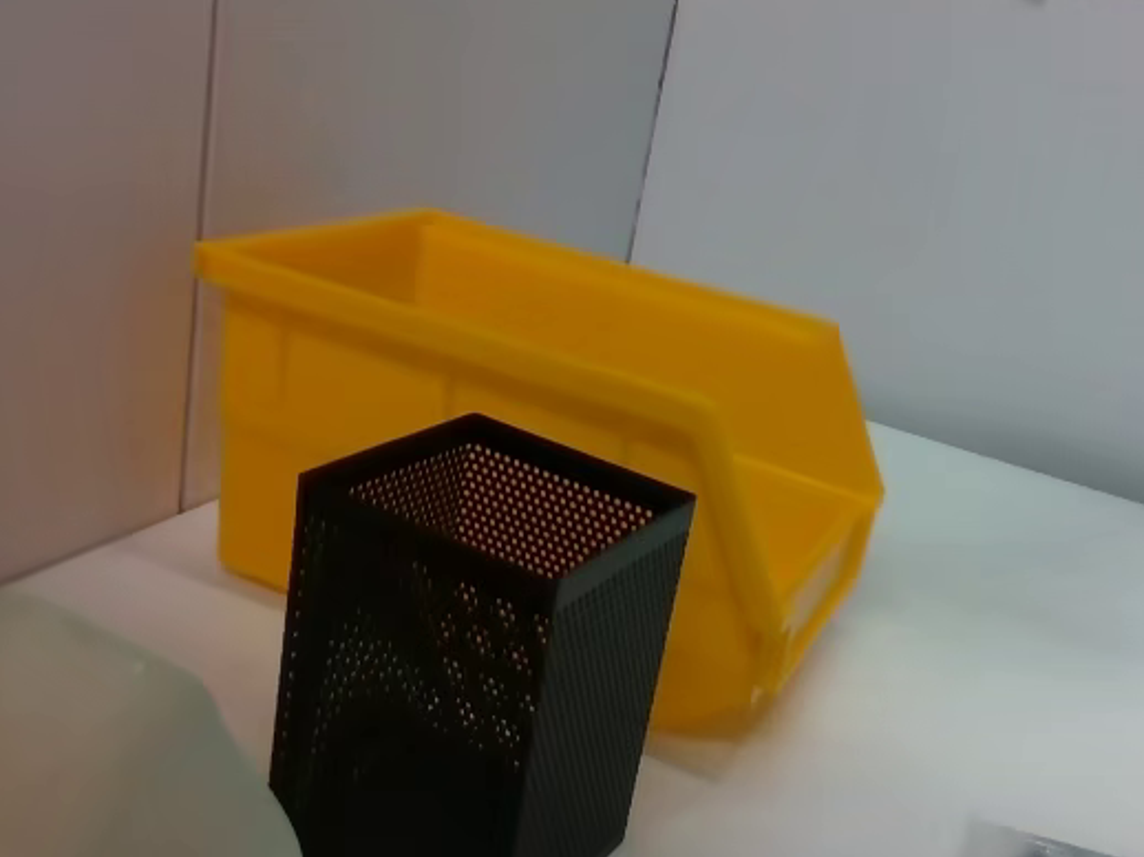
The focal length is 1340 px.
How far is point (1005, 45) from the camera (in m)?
0.767
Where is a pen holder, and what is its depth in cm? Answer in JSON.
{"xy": [484, 573], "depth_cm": 29.5}
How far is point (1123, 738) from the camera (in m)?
0.507
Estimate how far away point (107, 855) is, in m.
0.304
